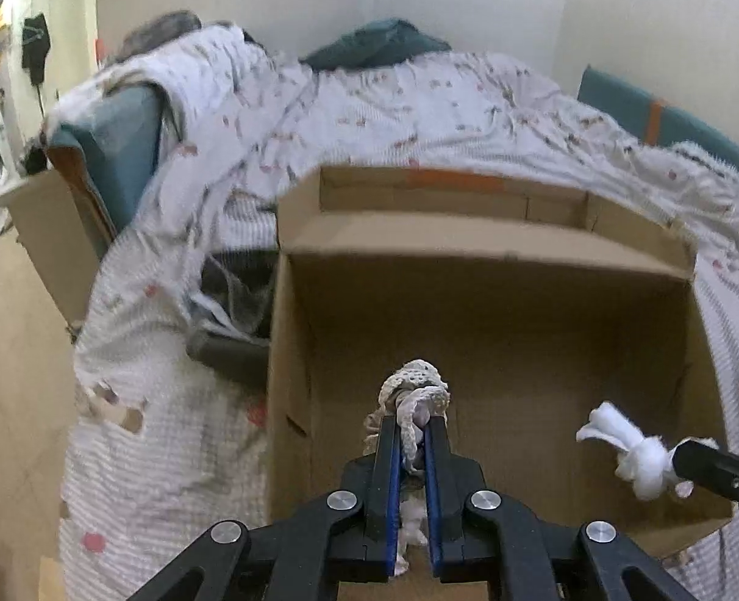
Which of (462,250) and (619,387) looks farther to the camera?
(619,387)

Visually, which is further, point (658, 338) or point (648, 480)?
point (658, 338)

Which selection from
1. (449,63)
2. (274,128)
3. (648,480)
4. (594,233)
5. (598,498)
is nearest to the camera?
(648,480)

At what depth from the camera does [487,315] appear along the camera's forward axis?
26.5 cm

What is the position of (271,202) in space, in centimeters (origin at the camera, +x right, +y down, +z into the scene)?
(-14.2, -14.0, 51.5)

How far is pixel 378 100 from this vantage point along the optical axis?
1.01m

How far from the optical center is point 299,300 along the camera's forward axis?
9.17 inches

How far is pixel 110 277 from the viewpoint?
38.6 cm

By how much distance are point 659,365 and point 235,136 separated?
727mm

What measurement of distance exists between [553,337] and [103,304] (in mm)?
480

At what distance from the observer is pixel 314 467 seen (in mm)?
242

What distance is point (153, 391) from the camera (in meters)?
0.30

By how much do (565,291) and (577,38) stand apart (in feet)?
5.67

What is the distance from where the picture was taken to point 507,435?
0.25 metres

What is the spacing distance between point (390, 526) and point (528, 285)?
193 mm

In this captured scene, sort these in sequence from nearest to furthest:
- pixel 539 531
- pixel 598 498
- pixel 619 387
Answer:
1. pixel 539 531
2. pixel 598 498
3. pixel 619 387

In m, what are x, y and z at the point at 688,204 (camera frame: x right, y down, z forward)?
(0.738, -0.249, 0.629)

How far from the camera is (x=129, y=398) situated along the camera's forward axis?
289 millimetres

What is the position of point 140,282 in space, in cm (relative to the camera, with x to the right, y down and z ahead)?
(-26.2, -2.5, 37.1)

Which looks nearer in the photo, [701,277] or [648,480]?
[648,480]

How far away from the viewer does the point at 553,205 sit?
0.36 m

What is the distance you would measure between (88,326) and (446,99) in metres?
1.05

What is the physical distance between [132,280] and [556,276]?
42.8 cm
